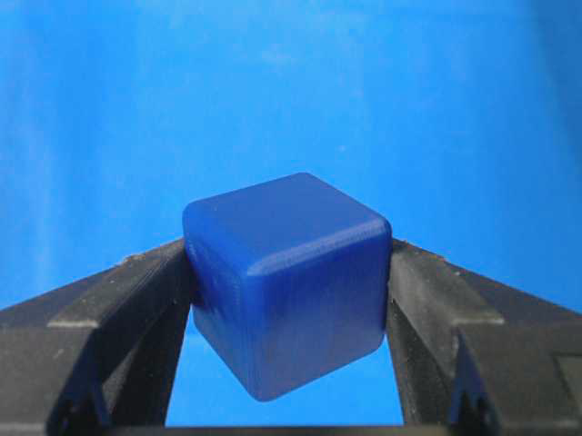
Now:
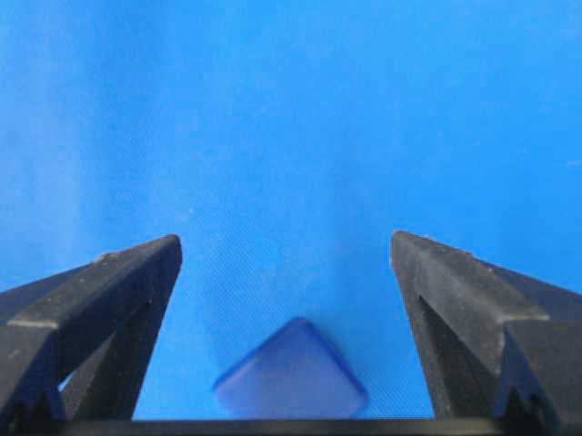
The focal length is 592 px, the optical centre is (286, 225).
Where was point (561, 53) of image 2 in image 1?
[336, 78]
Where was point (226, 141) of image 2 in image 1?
[141, 130]
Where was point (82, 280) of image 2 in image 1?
on the gripper
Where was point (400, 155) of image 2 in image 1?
[247, 136]
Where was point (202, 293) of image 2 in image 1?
[131, 220]
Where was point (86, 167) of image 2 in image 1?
[51, 147]
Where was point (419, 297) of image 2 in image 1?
on the gripper
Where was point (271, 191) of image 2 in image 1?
[171, 158]
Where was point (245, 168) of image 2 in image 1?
[154, 145]
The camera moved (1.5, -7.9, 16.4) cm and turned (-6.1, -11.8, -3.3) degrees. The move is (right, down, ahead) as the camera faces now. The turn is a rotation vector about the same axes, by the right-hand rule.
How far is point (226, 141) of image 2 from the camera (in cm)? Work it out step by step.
Match in image 1: (141, 130)
Lens distortion: small
Corrected for the turn = (141, 130) rotated by (6.1, 11.8, 3.3) degrees = (271, 63)
Disparity in y = 63 − 141 = -78 px
Pixels from centre = 63 − 225 = -162 px
Depth = (focal length × move down − pixels from centre × move ahead) / disparity = (592 × (-7.9) − (-162) × 16.4) / (-78) = (-4676.8 − (-2656.8)) / (-78) = -2020 / (-78) = 25.9 cm
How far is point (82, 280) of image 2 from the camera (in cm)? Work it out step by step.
Match in image 1: it moves with the camera, so can't triangulate
Estimated depth ≈ 11.1 cm
